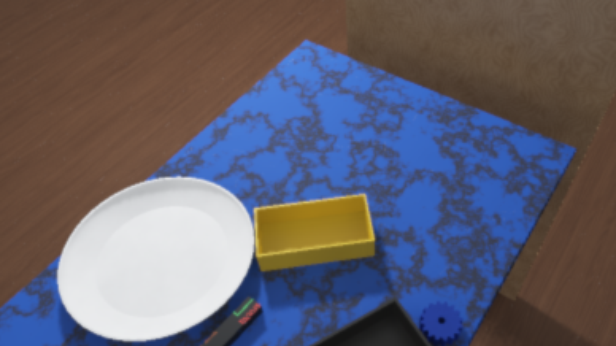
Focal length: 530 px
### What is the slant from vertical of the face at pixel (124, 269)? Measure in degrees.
90

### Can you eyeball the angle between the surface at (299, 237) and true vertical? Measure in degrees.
90

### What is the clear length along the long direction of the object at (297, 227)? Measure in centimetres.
14.8

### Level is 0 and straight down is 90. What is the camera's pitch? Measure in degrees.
49

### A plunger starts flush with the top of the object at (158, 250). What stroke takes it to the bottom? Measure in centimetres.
1.9

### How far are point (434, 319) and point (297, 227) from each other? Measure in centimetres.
23.3

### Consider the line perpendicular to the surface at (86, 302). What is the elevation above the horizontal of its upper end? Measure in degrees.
65

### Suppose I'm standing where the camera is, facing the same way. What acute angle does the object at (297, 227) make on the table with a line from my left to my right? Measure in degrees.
5

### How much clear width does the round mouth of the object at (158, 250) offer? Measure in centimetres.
24.6

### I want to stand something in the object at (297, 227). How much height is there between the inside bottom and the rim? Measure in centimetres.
3.5

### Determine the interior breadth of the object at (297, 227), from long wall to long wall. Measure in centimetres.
7.3

